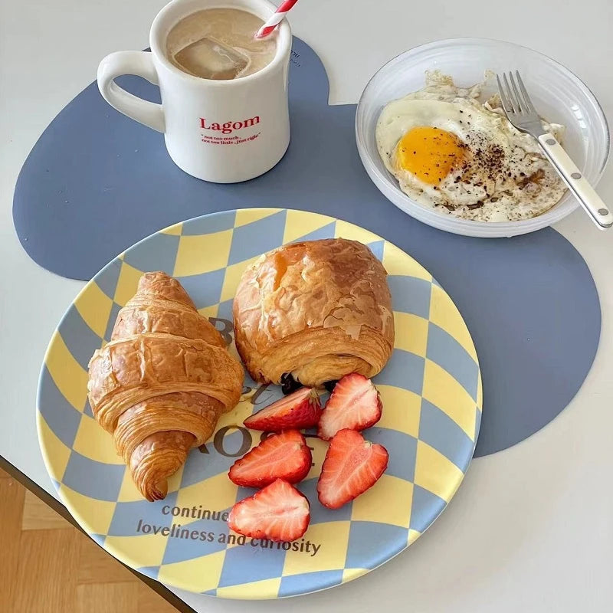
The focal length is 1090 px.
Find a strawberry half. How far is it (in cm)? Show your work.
Location: (273, 461)
Endpoints: (230, 477), (309, 448)
Size in pixels = sqrt((309 - 230)^2 + (477 - 448)^2) = 84 px
Real size ≈ 4.7 cm
Distance from the camera = focal length * real size / size in pixels = 1090 * 4.7 / 84 = 61.0 cm
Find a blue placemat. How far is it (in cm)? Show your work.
Location: (321, 176)
Endpoints: (40, 139), (597, 332)
Size in pixels = sqrt((597 - 40)^2 + (332 - 139)^2) = 589 px
Real size ≈ 39.0 cm
Distance from the camera = focal length * real size / size in pixels = 1090 * 39.0 / 589 = 72.2 cm
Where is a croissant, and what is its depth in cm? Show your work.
Location: (161, 382)
Endpoints: (152, 499), (170, 276)
Size in pixels = sqrt((170 - 152)^2 + (499 - 276)^2) = 224 px
Real size ≈ 12.4 cm
Distance from the camera = focal length * real size / size in pixels = 1090 * 12.4 / 224 = 60.3 cm
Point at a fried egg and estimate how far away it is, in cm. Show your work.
Location: (464, 155)
Endpoints: (381, 112), (556, 201)
Size in pixels = sqrt((556 - 381)^2 + (201 - 112)^2) = 196 px
Real size ≈ 13.2 cm
Distance from the camera = focal length * real size / size in pixels = 1090 * 13.2 / 196 = 73.4 cm
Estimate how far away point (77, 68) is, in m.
0.794
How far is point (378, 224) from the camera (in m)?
0.725
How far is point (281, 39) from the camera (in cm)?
66.7
